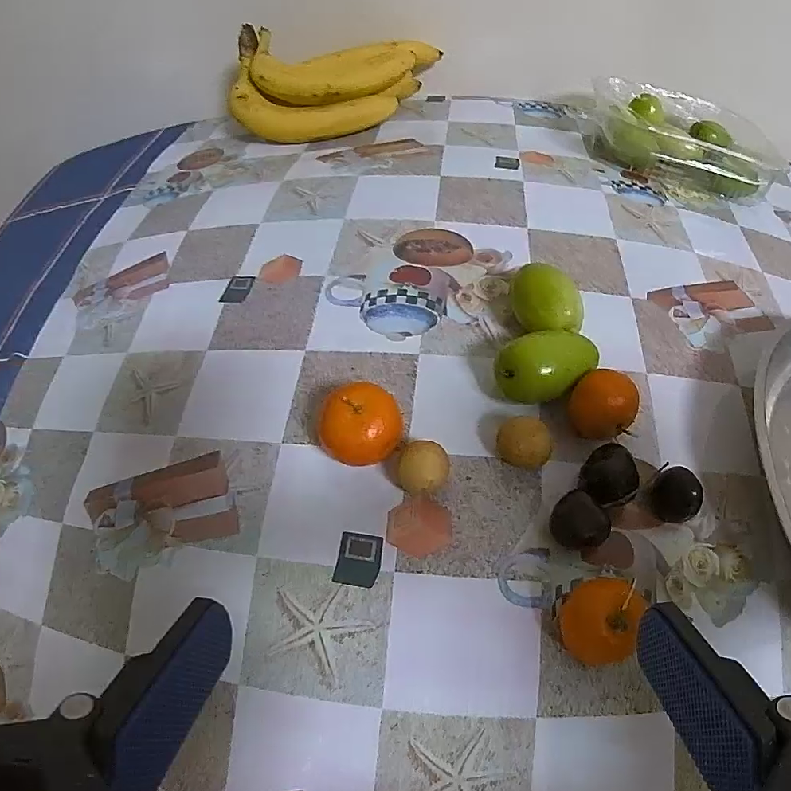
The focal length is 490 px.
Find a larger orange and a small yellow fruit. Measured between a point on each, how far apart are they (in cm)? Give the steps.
Larger orange: at (362, 424), depth ≈ 21.9 cm
Small yellow fruit: at (423, 464), depth ≈ 22.0 cm
Gap in the image plane ≈ 3.3 cm
Depth gap = 22.0 - 21.9 = 0.1 cm
Total distance = √(gap in the image plane² + depth gap²) = √(3.3² + 0.1²) = 3.3 cm
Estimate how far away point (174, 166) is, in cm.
39.4
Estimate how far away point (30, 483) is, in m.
0.241
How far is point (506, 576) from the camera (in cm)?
21.6
